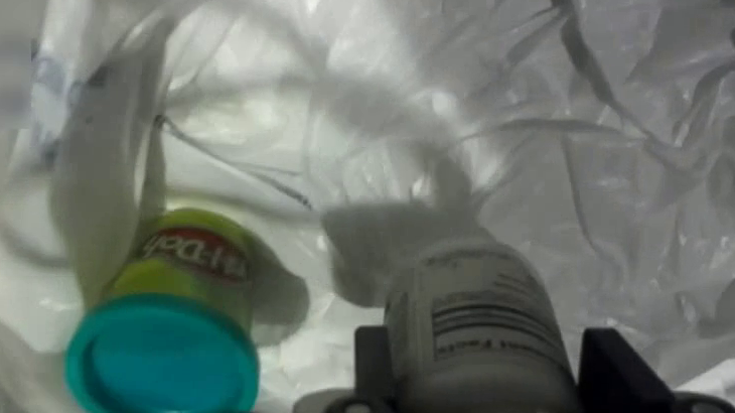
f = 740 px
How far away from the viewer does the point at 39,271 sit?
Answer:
212 millimetres
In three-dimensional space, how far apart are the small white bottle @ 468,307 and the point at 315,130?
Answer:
73 millimetres
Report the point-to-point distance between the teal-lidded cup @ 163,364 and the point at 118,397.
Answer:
17 millimetres
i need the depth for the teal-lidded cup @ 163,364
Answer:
181 millimetres
